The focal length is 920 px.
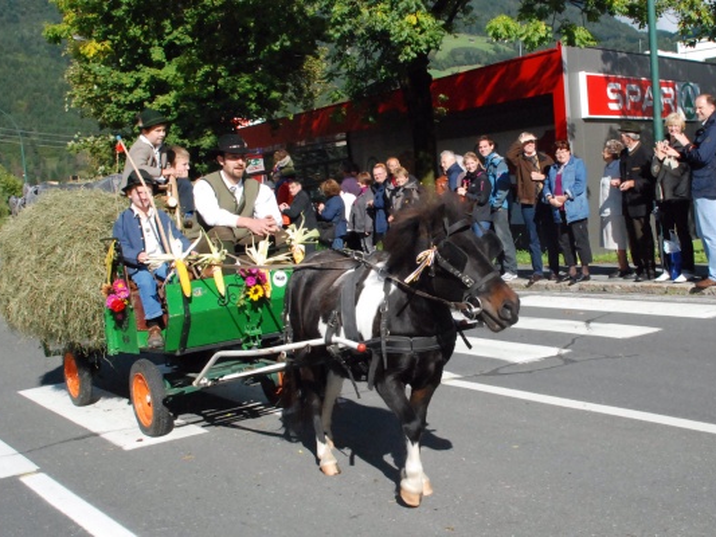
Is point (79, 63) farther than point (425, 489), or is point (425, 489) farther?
point (79, 63)

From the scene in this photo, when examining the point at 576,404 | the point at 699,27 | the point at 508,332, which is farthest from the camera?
the point at 699,27

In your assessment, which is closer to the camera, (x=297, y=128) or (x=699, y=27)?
(x=699, y=27)

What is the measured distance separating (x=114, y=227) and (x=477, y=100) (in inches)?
640

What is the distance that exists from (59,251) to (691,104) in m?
18.4

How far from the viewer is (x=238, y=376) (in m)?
6.74

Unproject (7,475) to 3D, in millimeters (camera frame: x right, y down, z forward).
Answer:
(-2529, 1497, 6596)

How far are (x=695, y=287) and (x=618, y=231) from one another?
2.00 m

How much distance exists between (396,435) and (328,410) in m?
0.81

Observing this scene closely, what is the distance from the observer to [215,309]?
7.08m

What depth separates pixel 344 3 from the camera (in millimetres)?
18514

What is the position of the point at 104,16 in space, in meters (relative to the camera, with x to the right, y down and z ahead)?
(-6.91, -6.86, 24.94)

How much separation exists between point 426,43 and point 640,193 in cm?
685

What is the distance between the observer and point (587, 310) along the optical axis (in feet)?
39.2

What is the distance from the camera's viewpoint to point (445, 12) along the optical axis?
20.2m

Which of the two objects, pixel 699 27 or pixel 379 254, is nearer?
pixel 379 254

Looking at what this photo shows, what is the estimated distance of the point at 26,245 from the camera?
8.24 meters

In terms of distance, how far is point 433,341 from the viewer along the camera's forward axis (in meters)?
5.28

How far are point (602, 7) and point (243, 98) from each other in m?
9.67

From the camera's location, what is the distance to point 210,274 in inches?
284

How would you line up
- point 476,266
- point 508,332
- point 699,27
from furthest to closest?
point 699,27, point 508,332, point 476,266

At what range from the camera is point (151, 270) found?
7.28m

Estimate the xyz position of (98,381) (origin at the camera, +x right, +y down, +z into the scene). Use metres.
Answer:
(-2.81, 1.23, 9.92)
